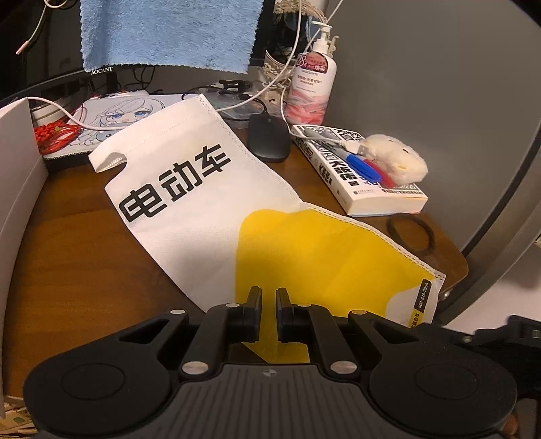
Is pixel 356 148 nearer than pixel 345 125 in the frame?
Yes

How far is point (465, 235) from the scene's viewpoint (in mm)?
256

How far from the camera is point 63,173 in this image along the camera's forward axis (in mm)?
232

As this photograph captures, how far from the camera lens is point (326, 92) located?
37.3 centimetres

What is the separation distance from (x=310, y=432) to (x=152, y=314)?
0.143 metres

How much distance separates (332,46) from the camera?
370 millimetres

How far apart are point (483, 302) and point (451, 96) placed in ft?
0.884

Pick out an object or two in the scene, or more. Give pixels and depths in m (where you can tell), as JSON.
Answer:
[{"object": "blue towel", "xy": [168, 30], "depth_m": 0.290}, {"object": "plush toy", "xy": [395, 158], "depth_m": 0.264}, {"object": "black mouse", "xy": [268, 138], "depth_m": 0.314}, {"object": "book", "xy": [358, 172], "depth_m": 0.274}, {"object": "shopping bag", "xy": [216, 209]}]

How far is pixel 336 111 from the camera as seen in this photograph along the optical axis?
0.454 metres

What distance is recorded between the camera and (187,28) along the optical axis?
0.987 ft

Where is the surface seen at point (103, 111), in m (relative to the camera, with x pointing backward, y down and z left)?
(-0.288, -0.191, 0.256)

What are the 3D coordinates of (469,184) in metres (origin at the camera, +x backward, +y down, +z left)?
(-0.240, -0.066, -0.250)

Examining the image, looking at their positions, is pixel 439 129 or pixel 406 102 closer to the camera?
pixel 439 129

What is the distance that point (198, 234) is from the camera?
19.5 cm

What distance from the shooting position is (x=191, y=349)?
6.7cm

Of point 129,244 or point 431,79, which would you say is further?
point 431,79

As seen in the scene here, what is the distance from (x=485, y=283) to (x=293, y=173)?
28.4cm

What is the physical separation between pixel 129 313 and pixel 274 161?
0.787 ft
